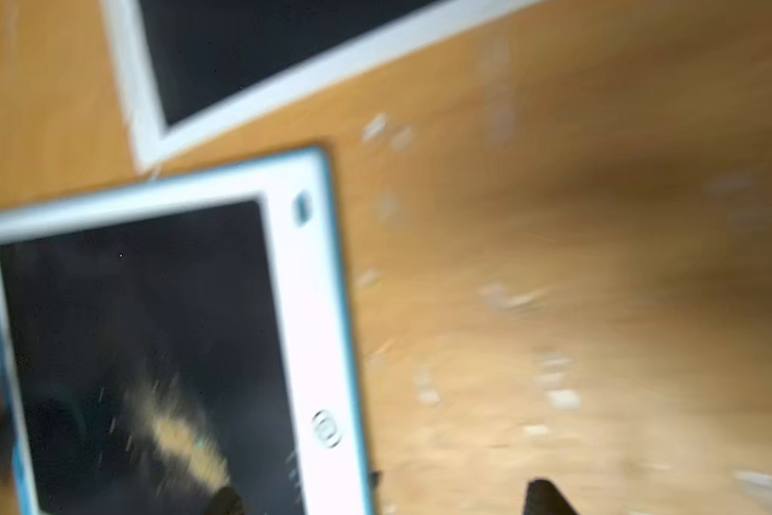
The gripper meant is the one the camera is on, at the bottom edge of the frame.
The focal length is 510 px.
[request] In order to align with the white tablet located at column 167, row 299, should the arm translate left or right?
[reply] Left.
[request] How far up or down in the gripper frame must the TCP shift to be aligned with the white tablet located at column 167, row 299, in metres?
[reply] 0.042m down.
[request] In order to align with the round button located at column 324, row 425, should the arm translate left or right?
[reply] Left.
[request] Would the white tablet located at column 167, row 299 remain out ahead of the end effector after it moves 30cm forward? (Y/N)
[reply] N.
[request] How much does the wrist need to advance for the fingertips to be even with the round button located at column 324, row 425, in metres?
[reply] 0.072m.
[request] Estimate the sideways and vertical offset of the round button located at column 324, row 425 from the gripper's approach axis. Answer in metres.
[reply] 0.016m left / 0.057m down.
